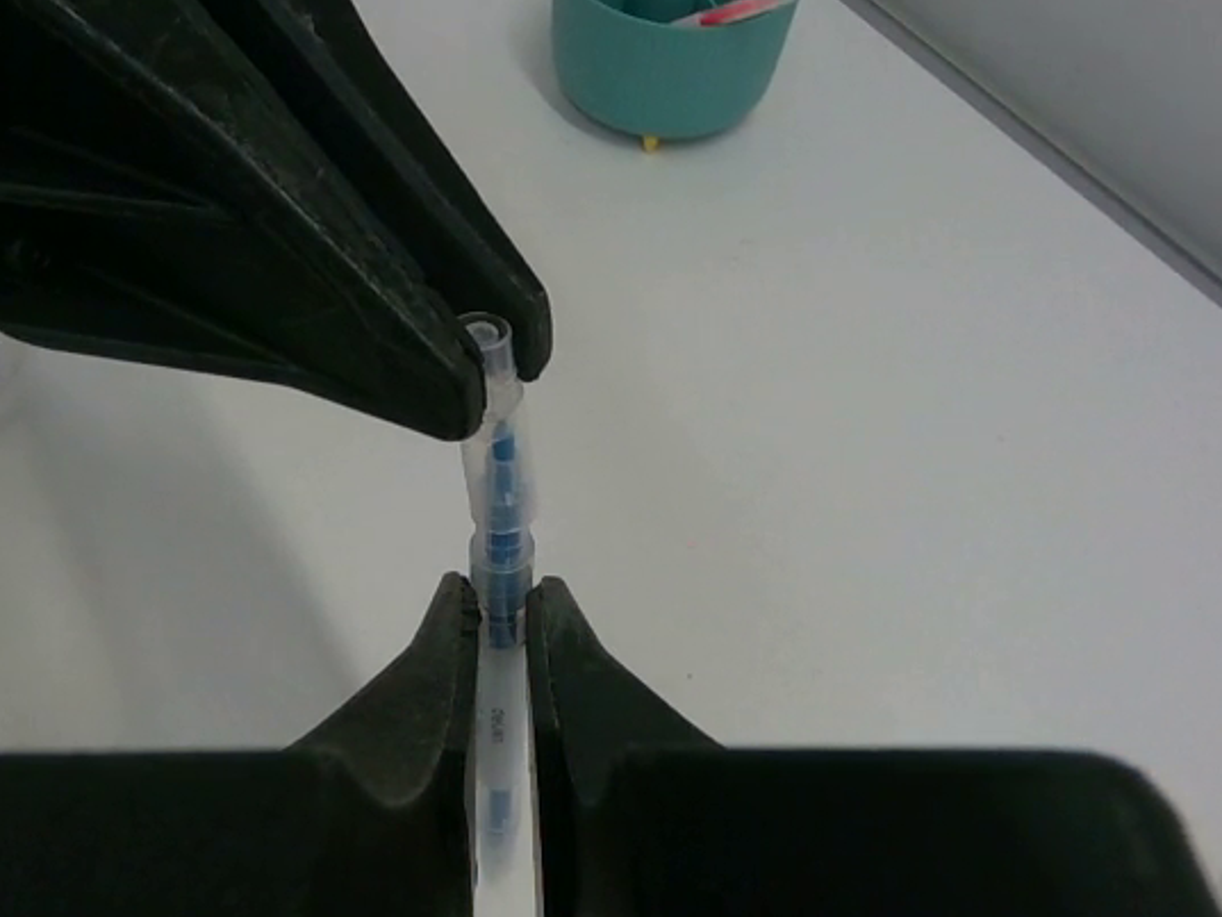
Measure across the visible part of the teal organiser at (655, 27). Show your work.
Actual size ≈ 13.7 cm
Opposite edges: (554, 27), (788, 27)
Size in the image = 788 - 554 = 234 px
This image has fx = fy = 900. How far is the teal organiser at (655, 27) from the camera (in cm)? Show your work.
Distance from the camera = focal length · actual size / size in the image = 900 · 13.7 / 234 = 52.7 cm
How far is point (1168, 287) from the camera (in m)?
0.524
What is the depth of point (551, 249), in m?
0.525
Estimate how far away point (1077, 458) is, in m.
0.462
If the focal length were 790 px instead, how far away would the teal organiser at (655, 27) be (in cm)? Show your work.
Distance from the camera = focal length · actual size / size in the image = 790 · 13.7 / 234 = 46.3 cm
